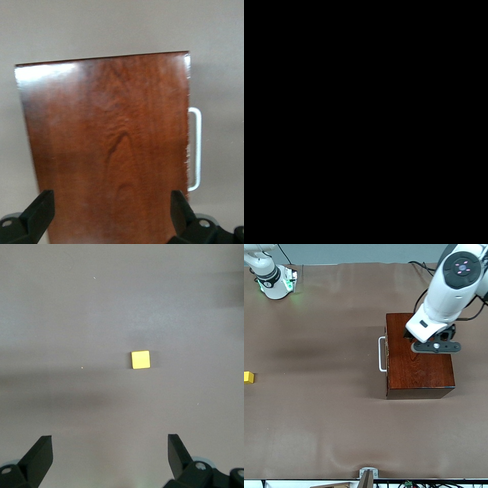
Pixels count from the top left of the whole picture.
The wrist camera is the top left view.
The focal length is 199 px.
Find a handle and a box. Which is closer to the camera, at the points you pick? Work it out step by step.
Handle: at (198, 149), depth ≈ 53.2 cm
Box: at (113, 148), depth ≈ 31.9 cm
Comparison: 31.9 < 53.2
Closer to the camera: box
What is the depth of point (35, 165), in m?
0.332
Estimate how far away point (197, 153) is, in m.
0.535
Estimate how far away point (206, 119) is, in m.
0.513
